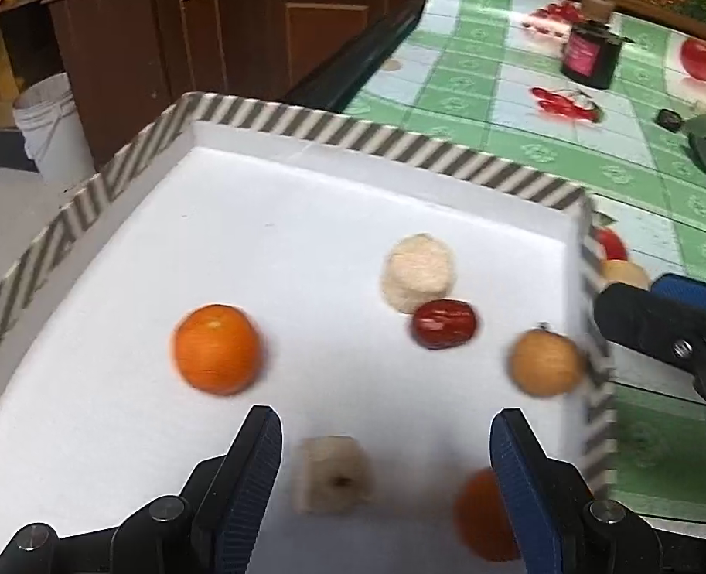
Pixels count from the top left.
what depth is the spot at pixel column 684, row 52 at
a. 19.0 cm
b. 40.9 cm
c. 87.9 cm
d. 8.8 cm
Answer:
b
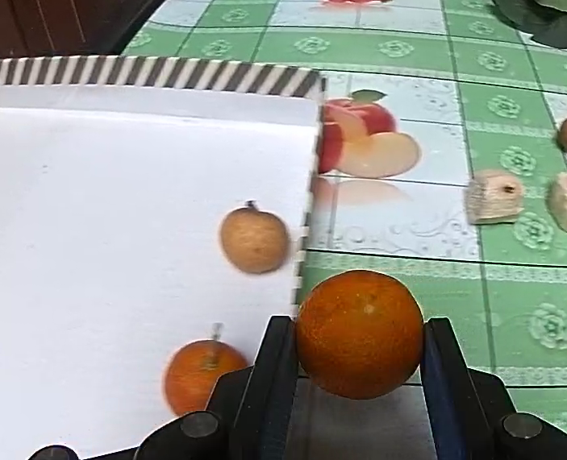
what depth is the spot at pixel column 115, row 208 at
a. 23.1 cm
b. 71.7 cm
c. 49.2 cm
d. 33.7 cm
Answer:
a
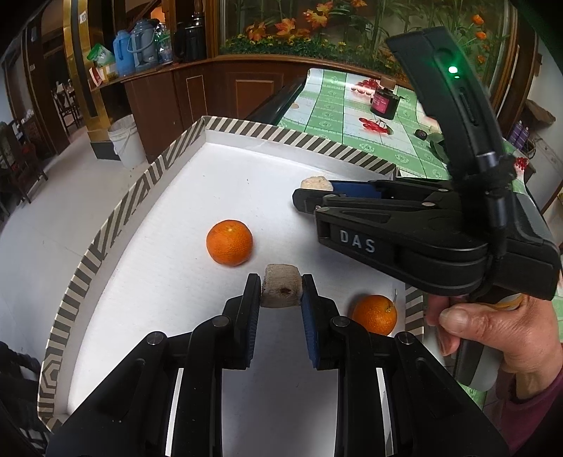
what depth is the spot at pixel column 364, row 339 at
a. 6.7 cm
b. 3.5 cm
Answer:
a
